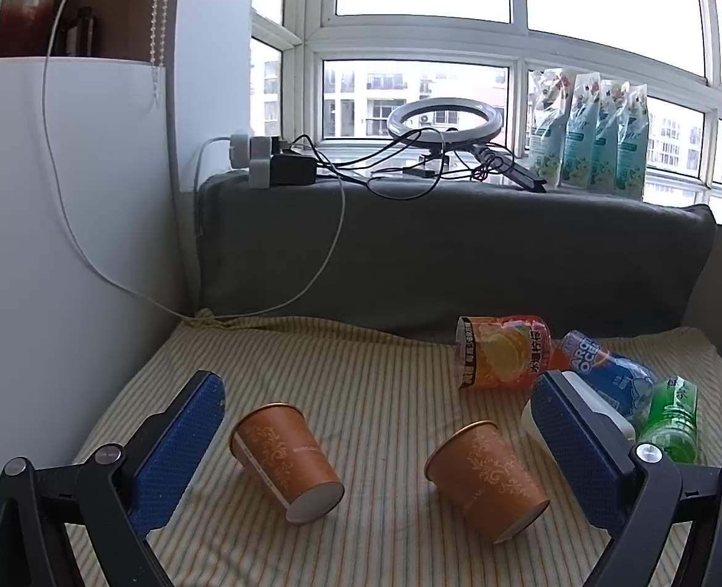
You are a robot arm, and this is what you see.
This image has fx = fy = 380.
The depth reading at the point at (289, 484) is 239 mm.
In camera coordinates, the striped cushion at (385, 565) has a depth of 222 mm.
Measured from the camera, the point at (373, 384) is 417 mm away.
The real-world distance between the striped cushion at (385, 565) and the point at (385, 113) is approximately 1226 mm.
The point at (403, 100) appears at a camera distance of 1133 mm.
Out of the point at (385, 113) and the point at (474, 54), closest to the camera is the point at (474, 54).
